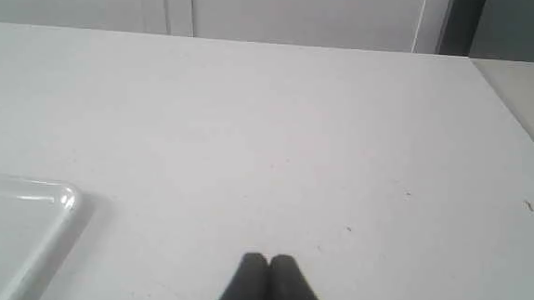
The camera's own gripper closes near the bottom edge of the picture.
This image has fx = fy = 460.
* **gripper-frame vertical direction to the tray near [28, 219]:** down
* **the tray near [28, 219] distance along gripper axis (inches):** 9.0
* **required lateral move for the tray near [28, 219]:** left
